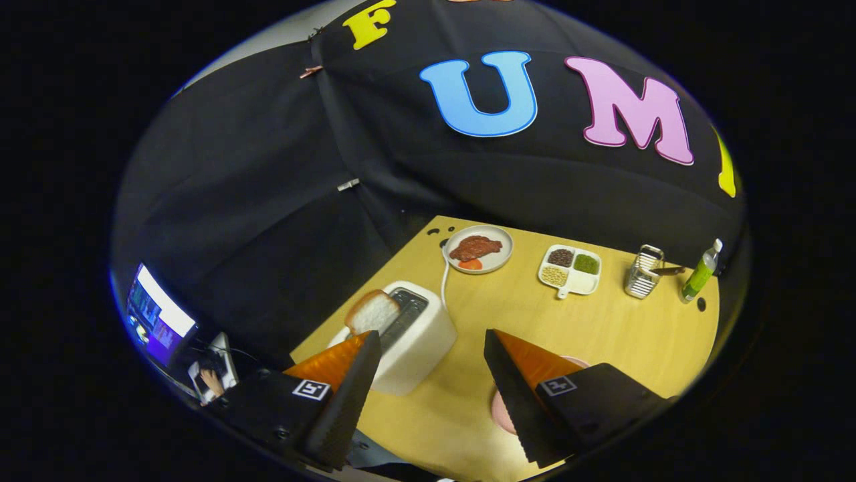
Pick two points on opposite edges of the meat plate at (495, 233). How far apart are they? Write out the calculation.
Actual size ≈ 21.2 cm
Opposite edges: (442, 249), (512, 249)
Size in pixels = 512 − 442 = 70 px
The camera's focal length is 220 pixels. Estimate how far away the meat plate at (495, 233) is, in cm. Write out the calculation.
Distance from the camera = focal length × actual size ÷ size in pixels = 220 × 21.2 ÷ 70 = 66.6 cm
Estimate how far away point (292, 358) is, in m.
0.469
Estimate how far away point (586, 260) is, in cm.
48.4
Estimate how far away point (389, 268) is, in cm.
70.3
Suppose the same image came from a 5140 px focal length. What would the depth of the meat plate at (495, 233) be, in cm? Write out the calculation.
Distance from the camera = focal length × actual size ÷ size in pixels = 5140 × 21.2 ÷ 70 = 1556.7 cm
